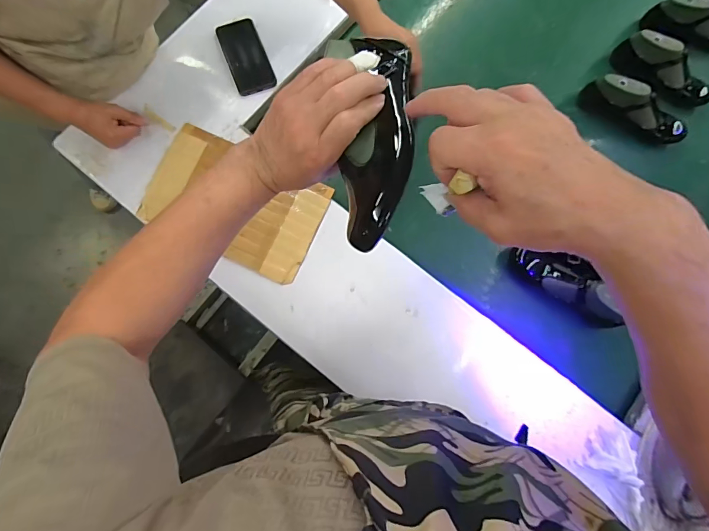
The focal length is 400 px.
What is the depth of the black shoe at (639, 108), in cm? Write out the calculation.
Edge pixels: (586, 84), (685, 138)
Physical size across the view ≈ 22.2 cm
Size in pixels = √((685 − 586)² + (138 − 84)²) = 113 px
Distance from the camera = focal length × physical size / size in pixels = 400 × 22.2 / 113 = 78.6 cm
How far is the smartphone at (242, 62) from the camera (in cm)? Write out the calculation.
Edge pixels: (232, 22), (260, 92)
Physical size across the view ≈ 15.0 cm
Size in pixels = √((260 − 232)² + (92 − 22)²) = 75 px
Distance from the camera = focal length × physical size / size in pixels = 400 × 15.0 / 75 = 80.0 cm
